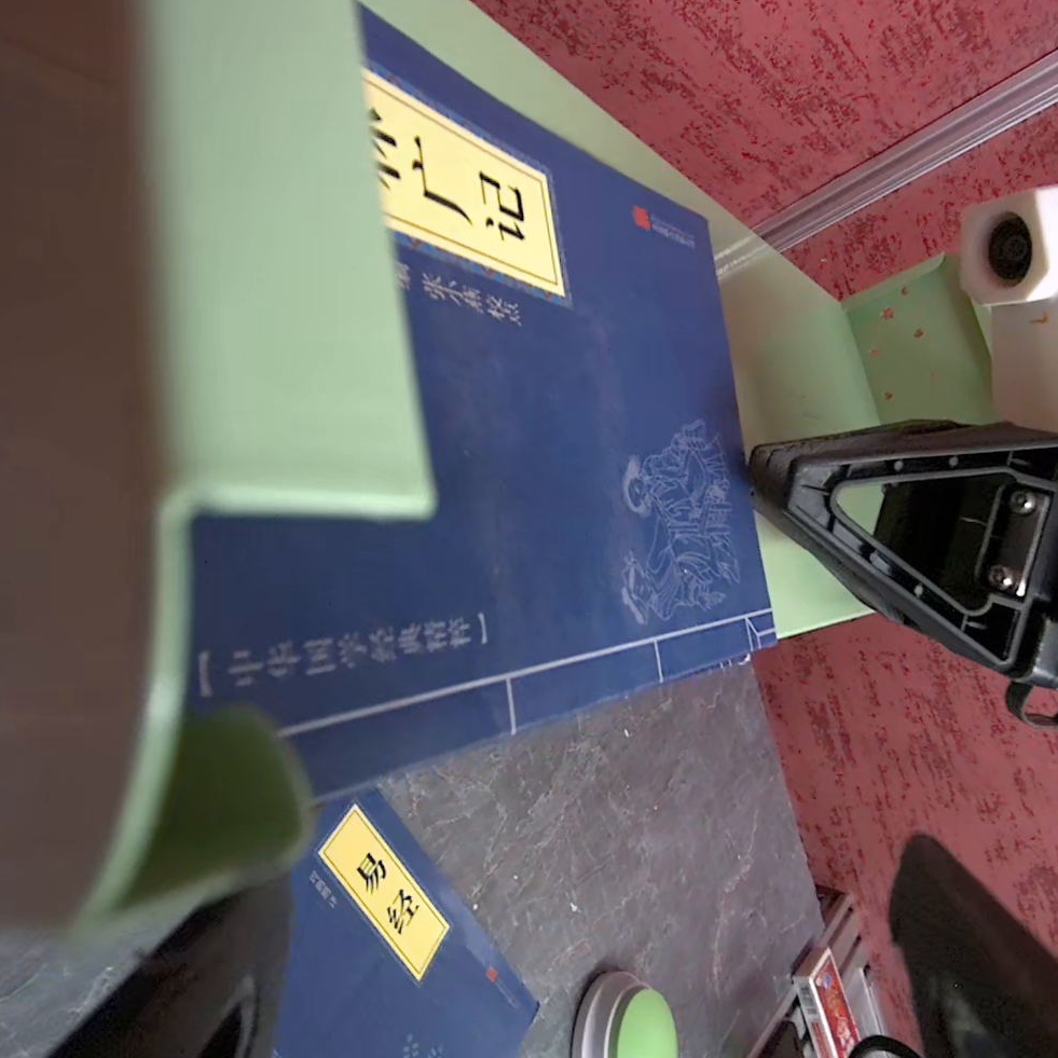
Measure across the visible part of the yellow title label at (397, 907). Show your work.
True span ~ 9.0 cm
Edges: (336, 828), (434, 956)
Apparent span = sqrt((434 - 336)**2 + (956 - 828)**2) = 161 px
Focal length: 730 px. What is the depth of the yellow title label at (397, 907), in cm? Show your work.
Distance from the camera = focal length * true span / apparent span = 730 * 9.0 / 161 = 40.8 cm
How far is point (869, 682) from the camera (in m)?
0.847
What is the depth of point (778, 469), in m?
0.220
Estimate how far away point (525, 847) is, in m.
0.501
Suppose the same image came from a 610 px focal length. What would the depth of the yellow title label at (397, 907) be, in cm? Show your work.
Distance from the camera = focal length * true span / apparent span = 610 * 9.0 / 161 = 34.1 cm
